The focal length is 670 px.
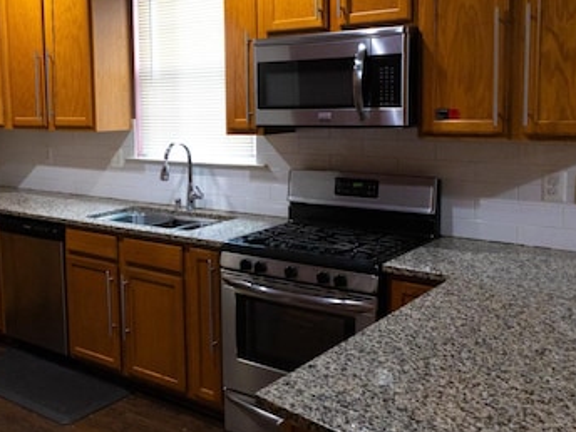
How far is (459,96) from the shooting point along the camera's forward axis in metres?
2.66

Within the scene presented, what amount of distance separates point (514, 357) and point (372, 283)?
3.03ft

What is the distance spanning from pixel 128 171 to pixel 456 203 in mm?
2026

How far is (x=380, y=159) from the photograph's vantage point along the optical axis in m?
3.21

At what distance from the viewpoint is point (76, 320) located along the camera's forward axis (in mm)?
3629

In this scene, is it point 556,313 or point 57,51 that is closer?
point 556,313

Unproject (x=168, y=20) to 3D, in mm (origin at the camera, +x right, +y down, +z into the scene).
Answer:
(-697, -1142, 3820)

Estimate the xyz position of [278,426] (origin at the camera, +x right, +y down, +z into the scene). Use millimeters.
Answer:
(-47, 872, 2896)

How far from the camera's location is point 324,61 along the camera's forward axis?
284cm

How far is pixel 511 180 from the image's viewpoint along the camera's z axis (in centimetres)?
294

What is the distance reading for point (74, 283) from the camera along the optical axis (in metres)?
3.59

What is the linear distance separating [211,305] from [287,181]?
31.0 inches

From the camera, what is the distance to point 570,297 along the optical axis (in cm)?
223

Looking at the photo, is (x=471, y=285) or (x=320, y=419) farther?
(x=471, y=285)

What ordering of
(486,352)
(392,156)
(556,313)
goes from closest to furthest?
(486,352) < (556,313) < (392,156)

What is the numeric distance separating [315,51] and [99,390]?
6.71 feet

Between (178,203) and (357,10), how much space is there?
62.5 inches

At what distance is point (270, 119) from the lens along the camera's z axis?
3.04 meters

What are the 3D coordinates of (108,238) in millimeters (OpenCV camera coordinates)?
(-925, 118, 3385)

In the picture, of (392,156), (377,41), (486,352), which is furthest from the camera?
(392,156)

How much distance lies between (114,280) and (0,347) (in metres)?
1.19

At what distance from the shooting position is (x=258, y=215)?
142 inches

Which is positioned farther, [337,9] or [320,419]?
[337,9]
